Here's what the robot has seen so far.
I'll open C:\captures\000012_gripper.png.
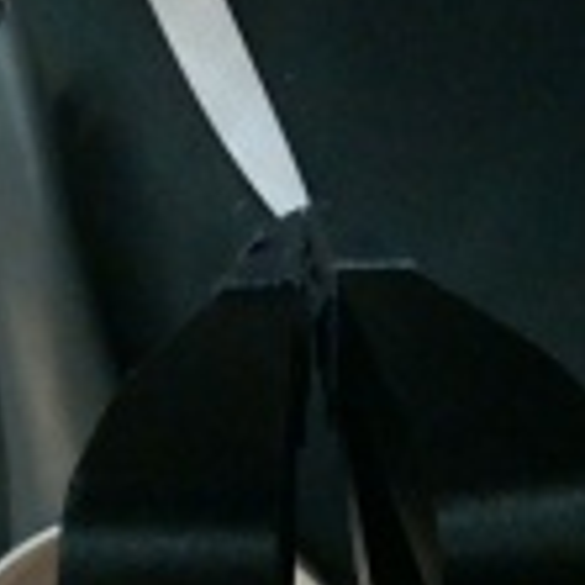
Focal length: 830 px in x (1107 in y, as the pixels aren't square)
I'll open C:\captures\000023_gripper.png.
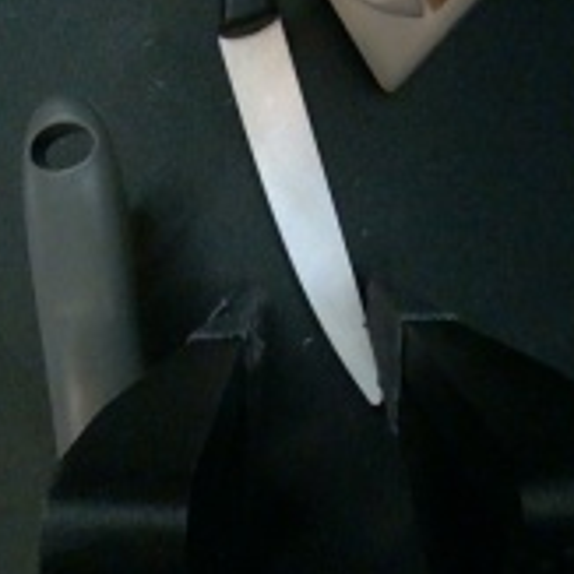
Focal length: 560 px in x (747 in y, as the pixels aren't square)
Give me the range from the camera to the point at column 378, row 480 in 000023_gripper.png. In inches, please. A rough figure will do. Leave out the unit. 6
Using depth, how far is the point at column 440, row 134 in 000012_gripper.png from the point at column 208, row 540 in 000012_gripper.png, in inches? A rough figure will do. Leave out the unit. 5
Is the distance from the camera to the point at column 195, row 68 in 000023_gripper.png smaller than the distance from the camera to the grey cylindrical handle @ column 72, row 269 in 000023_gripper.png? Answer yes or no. No
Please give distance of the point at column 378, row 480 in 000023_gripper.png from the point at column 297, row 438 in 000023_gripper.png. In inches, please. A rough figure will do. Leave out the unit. 1
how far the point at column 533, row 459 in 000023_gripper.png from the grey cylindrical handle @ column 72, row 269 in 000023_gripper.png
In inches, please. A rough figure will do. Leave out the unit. 4
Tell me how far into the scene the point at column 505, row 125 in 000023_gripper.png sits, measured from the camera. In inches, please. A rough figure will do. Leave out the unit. 6
